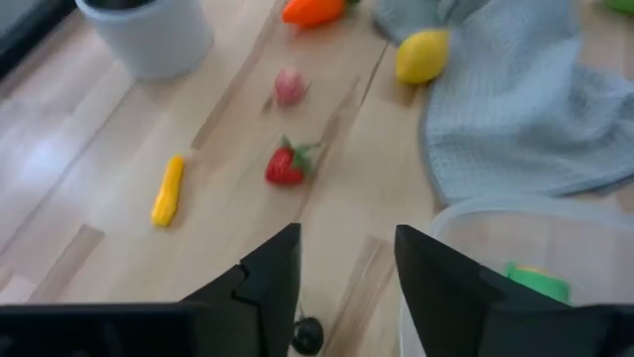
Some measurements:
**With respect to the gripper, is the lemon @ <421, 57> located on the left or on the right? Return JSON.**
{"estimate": "right"}

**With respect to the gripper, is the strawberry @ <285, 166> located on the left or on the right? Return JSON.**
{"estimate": "left"}

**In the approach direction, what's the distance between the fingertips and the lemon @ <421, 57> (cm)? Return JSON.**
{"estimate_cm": 20.9}

